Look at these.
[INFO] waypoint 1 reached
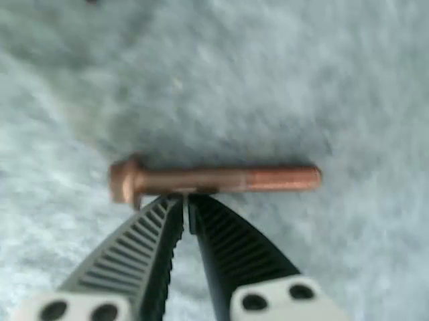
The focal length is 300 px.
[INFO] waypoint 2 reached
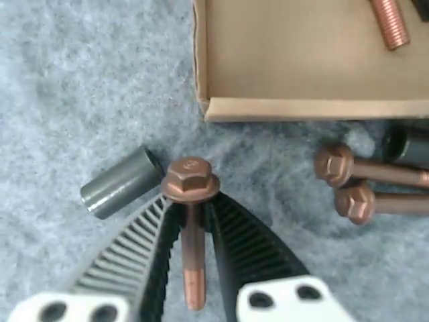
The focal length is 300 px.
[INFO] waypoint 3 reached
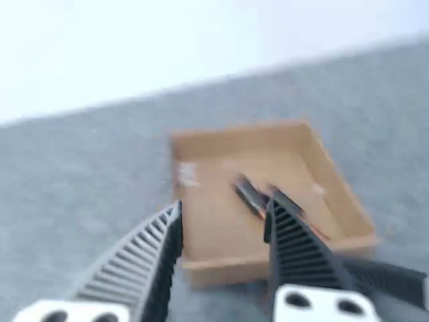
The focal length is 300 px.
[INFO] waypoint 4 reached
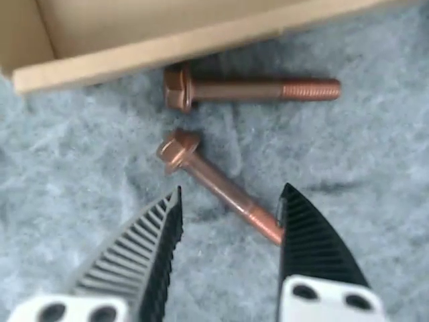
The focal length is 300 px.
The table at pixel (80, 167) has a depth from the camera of 13.9 cm.
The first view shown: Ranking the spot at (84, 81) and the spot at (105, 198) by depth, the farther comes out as the spot at (105, 198).
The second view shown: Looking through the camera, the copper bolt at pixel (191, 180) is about 10.9 cm away.
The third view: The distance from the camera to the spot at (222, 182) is 33.0 cm.
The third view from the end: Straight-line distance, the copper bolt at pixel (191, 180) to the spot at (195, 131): 4.8 cm.
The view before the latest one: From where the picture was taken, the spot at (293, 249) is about 8.8 cm away.
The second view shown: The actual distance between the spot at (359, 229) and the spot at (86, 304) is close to 14.3 cm.
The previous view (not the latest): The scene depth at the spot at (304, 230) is 9.5 cm.
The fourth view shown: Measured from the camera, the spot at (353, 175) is 15.7 cm away.
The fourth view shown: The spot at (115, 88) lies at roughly 13.3 cm from the camera.
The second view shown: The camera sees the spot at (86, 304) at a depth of 7.0 cm.
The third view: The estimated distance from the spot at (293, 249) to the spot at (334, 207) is 23.4 cm.
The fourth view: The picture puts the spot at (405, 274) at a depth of 17.0 cm.
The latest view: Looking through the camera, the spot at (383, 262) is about 16.7 cm away.
